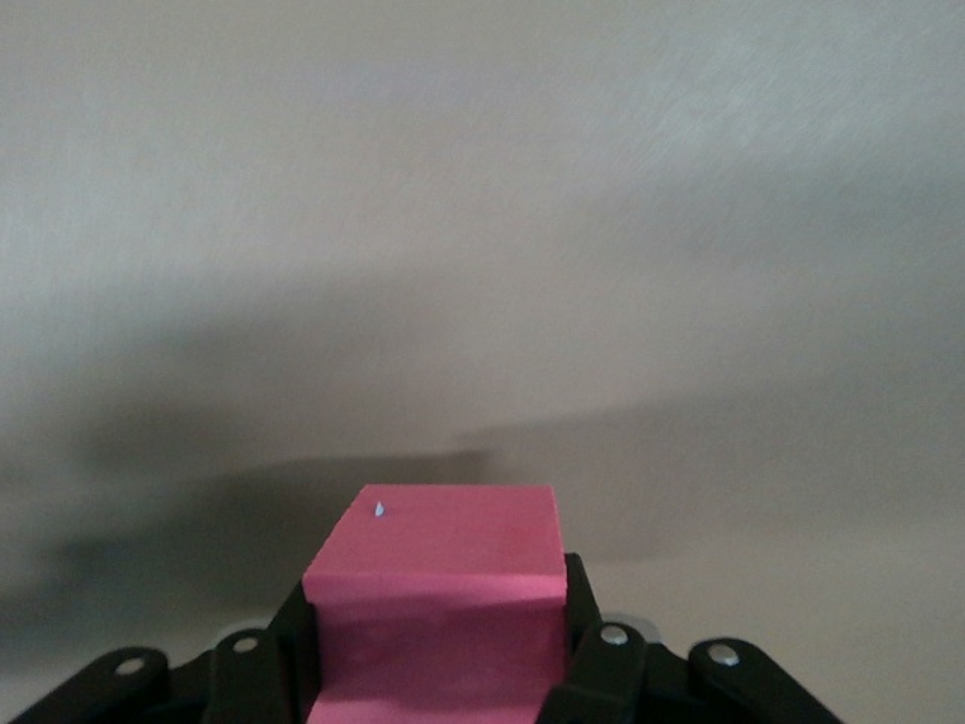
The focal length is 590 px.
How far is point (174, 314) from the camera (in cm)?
22.2
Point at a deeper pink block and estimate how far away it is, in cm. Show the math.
Pixel: (438, 595)
Opposite edges: (312, 604), (564, 604)
Size in pixels = 564 − 312 = 252 px
Real size ≈ 5.6 cm
Distance from the camera = focal length × real size / size in pixels = 590 × 5.6 / 252 = 13.1 cm
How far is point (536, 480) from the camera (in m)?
0.24
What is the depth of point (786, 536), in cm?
25.0
